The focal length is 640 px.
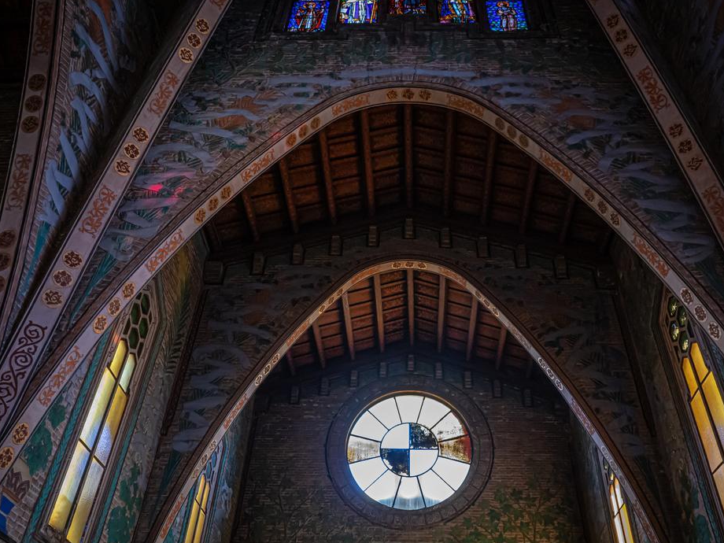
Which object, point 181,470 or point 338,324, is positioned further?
point 338,324

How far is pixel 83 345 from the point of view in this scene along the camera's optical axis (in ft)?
23.0

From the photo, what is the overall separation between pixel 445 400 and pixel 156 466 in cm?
767

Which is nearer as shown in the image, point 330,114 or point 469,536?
point 330,114

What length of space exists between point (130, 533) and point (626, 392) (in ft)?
26.0

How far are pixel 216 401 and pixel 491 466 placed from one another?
703 centimetres

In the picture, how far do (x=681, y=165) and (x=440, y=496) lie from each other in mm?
9538

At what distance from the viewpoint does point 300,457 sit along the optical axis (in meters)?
15.0

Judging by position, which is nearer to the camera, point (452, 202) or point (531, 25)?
point (531, 25)

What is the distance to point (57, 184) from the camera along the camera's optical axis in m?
7.13

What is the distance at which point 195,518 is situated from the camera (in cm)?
1205

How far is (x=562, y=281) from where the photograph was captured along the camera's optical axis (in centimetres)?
1183

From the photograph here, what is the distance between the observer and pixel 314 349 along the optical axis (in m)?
15.8

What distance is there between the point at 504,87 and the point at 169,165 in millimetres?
4979

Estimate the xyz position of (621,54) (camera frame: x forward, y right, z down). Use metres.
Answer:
(8.17, 3.37, -2.82)

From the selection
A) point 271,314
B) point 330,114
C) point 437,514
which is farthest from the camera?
point 437,514

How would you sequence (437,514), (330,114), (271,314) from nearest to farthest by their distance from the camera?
1. (330,114)
2. (271,314)
3. (437,514)

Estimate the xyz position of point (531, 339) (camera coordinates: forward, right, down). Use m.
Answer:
(11.11, 3.00, 1.20)

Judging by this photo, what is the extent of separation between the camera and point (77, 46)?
749cm

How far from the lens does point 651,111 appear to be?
7.93 meters

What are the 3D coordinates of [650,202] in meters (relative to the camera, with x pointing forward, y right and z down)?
(8.05, 3.72, -0.89)

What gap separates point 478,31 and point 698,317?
5.90 metres

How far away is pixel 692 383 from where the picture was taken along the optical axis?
8.83 m
